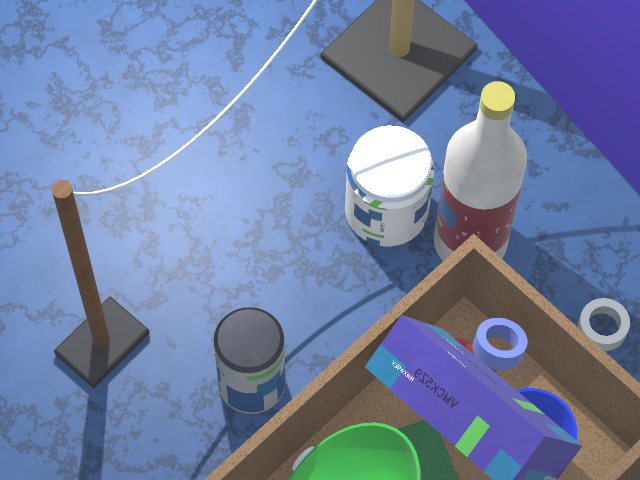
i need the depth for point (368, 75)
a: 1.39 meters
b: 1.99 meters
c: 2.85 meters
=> b
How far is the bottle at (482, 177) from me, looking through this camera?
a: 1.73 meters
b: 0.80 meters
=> a
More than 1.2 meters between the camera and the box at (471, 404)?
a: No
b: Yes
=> b
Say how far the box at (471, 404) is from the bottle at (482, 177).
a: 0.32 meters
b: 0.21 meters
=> b
